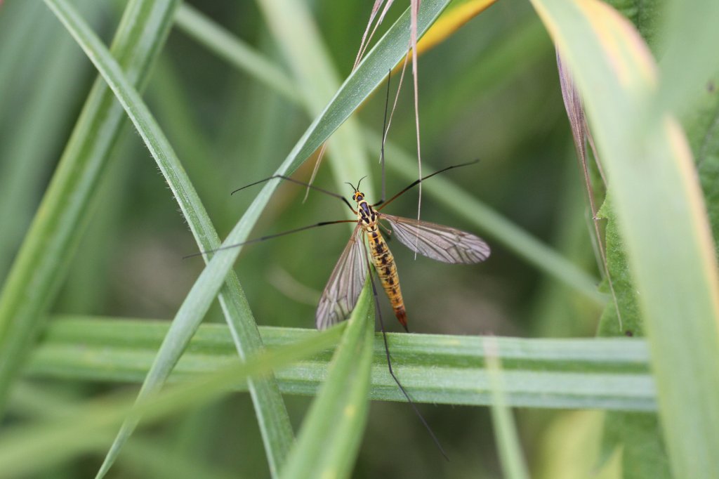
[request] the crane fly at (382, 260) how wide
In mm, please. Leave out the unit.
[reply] 38
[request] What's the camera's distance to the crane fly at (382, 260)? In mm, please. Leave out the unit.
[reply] 118
